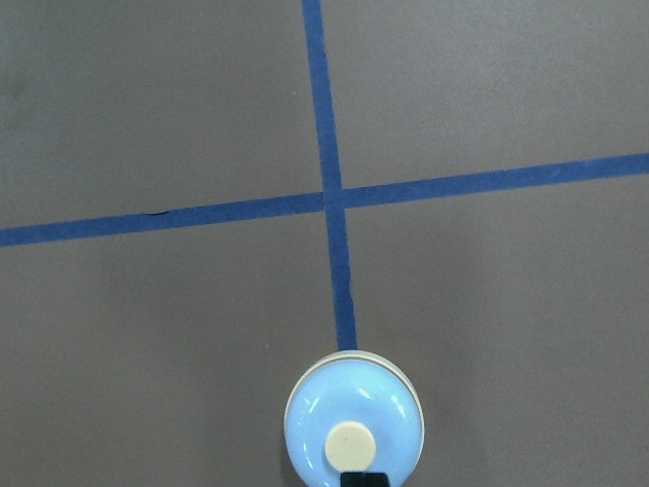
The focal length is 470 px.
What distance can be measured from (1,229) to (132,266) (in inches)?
2.78

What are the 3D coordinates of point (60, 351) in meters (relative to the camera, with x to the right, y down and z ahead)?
(-0.125, 0.051, 0.223)

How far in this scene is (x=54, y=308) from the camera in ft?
0.739

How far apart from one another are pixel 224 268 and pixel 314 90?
94 millimetres

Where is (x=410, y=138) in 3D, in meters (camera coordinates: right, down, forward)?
(0.040, -0.049, 0.219)

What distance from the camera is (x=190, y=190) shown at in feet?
0.738

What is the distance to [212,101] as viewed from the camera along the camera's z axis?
229 millimetres

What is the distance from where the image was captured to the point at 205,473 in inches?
8.33

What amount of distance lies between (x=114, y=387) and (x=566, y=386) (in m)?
0.201

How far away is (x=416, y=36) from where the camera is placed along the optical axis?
0.223 meters

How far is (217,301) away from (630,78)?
0.213 meters

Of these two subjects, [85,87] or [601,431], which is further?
[85,87]

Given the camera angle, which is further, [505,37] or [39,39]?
[39,39]

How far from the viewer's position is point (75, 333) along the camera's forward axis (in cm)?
22.3

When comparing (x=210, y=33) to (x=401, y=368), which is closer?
(x=401, y=368)

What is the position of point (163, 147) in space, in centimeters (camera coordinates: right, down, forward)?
(-7.8, -4.6, 22.8)

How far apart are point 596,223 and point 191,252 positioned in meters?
0.183

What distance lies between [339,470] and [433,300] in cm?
8.2

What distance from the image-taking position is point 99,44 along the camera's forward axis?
0.777 ft

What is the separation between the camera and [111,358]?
0.724 ft

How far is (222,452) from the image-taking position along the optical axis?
212 millimetres
